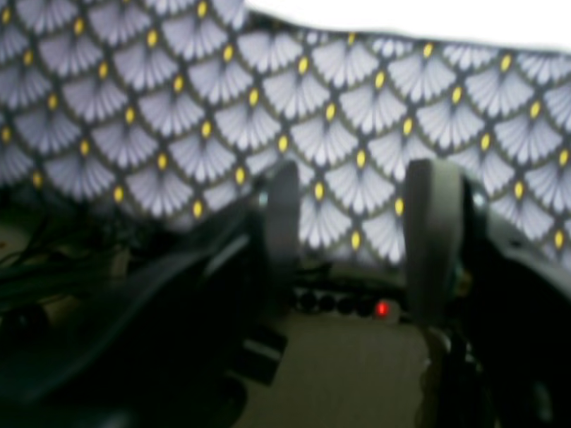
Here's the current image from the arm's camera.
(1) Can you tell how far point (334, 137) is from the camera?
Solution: About 185 mm.
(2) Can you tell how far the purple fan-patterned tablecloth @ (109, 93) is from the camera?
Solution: About 208 mm.
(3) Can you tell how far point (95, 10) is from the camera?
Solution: About 212 mm.
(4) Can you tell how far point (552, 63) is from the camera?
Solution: About 165 mm.
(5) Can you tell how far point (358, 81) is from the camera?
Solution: About 184 mm.
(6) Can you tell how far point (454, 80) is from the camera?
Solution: About 174 mm.
